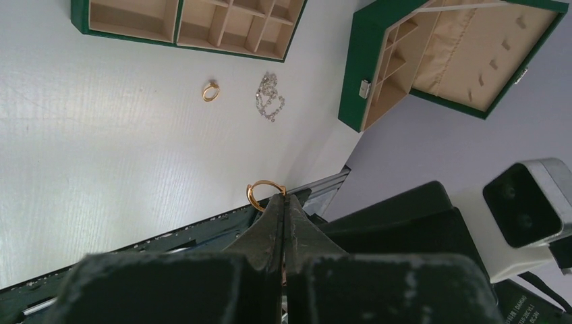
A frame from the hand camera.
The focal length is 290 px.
Query: Which is farther from the spot the photo was taken from, point x=506, y=302 or point x=325, y=245? Tell me briefly.
Result: Looks like point x=506, y=302.
Query: I'd like the distance from the camera to point x=373, y=209. (in cm) A rough figure will do. Tell me briefly.
Result: 19 centimeters.
Query: For point x=18, y=298 and point x=426, y=183, whose distance to the camera is larger? Tell me briefly.
Result: Point x=18, y=298 sits farther back.
